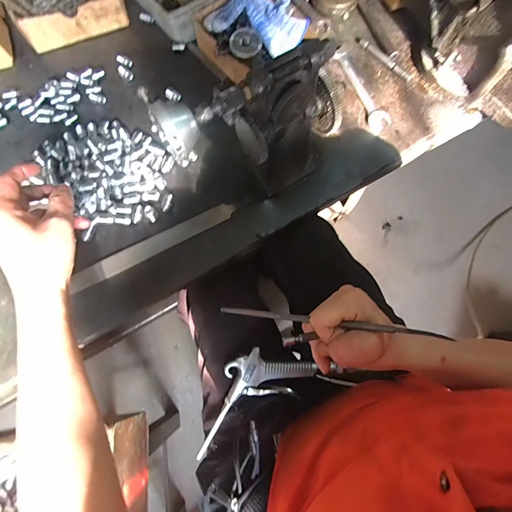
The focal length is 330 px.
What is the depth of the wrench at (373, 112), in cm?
52.0
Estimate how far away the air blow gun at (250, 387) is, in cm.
45.7
